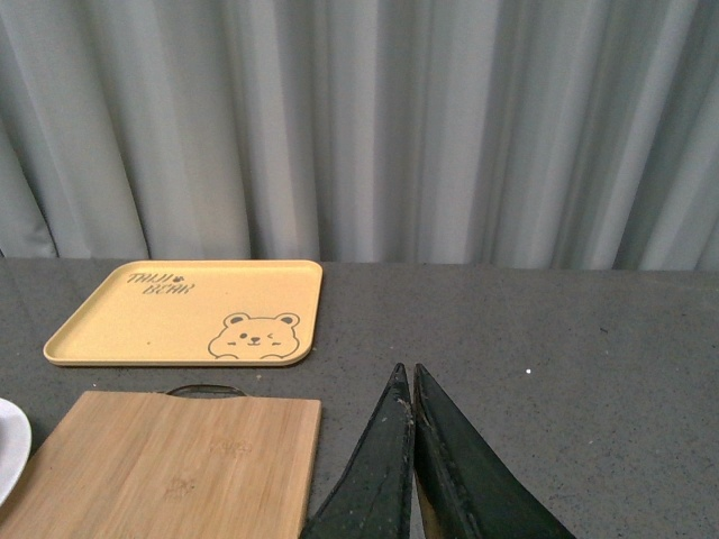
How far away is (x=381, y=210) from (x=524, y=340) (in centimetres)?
28.1

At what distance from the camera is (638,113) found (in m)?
0.576

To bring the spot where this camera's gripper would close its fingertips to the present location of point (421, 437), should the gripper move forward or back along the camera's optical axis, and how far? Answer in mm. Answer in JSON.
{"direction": "back", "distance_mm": 21}

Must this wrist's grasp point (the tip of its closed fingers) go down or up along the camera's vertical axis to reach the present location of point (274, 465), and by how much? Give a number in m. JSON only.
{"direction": "down", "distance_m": 0.132}

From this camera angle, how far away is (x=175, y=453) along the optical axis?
0.377m

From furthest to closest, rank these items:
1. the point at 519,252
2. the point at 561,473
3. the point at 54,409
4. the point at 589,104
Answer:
the point at 519,252
the point at 589,104
the point at 54,409
the point at 561,473

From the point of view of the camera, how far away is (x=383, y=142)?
62.9 centimetres

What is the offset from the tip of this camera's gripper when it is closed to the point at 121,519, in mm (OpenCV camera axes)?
(-187, 161, 232)

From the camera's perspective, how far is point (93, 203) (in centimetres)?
65.1

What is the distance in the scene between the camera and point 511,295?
62.7cm

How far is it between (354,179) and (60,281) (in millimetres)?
473

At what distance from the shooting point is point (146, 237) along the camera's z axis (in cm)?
71.4

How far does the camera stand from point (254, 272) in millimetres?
685

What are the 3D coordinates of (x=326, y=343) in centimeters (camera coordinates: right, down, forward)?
(-4.0, 8.1, 53.6)

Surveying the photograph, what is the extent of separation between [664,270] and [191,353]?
2.276ft

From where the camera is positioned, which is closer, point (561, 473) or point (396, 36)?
point (561, 473)

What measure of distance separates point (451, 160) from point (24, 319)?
62.2cm

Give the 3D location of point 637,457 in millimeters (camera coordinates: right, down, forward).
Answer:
(245, 161, 391)

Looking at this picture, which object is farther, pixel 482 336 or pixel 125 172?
pixel 125 172

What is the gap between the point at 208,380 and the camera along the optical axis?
0.483 meters

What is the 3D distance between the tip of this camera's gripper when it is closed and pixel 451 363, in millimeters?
420

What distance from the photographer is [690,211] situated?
2.068 ft

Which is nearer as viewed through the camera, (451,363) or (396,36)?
(451,363)

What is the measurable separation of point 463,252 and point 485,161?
14.5 centimetres

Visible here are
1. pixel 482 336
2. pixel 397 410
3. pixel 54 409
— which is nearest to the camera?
pixel 397 410

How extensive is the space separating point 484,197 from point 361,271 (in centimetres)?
21.9

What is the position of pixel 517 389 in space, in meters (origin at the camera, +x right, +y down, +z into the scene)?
(0.164, 0.119, 0.465)
